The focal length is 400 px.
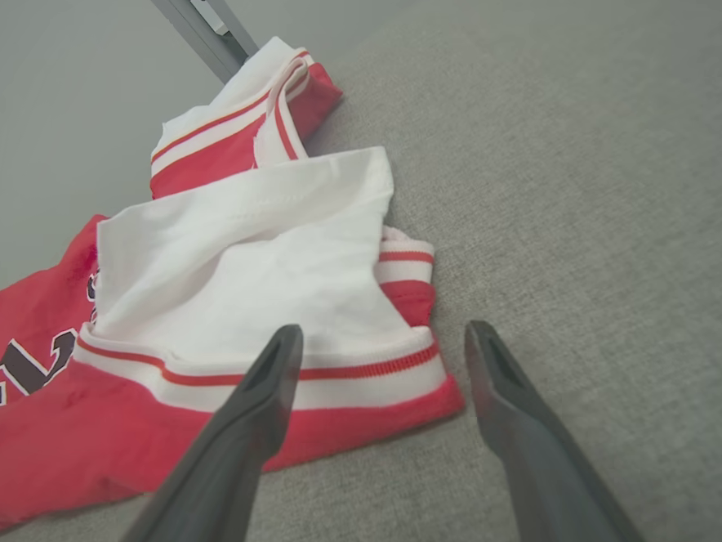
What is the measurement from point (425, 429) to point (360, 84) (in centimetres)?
21.4

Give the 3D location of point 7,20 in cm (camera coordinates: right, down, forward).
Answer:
(-43.3, -30.6, 48.3)

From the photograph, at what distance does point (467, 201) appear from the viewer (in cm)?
14.9

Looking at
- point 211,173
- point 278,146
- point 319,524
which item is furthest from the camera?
point 211,173

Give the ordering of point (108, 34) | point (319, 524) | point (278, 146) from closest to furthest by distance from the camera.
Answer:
point (319, 524) < point (278, 146) < point (108, 34)

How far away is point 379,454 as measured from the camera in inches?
4.56

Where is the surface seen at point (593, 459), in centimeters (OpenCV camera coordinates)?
(5.4, 4.4, 9.1)

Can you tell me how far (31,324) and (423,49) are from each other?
0.298 meters

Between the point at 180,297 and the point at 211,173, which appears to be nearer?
the point at 180,297

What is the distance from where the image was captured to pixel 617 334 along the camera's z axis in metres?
0.101

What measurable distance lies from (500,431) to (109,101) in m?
0.669

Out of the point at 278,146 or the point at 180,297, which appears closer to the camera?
the point at 180,297

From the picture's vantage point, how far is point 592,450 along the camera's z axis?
0.300ft

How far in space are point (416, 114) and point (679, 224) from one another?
0.128 metres

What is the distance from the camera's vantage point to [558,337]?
10.8cm

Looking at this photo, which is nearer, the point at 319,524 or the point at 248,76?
the point at 319,524

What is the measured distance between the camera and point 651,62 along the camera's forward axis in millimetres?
141

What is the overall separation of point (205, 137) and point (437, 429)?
0.785 feet

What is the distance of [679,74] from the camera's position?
0.434ft

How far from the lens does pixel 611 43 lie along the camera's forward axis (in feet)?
0.515

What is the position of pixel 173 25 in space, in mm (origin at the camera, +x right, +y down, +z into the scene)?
(-241, -316, 516)

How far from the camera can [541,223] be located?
128 millimetres

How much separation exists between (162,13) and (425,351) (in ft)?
1.942
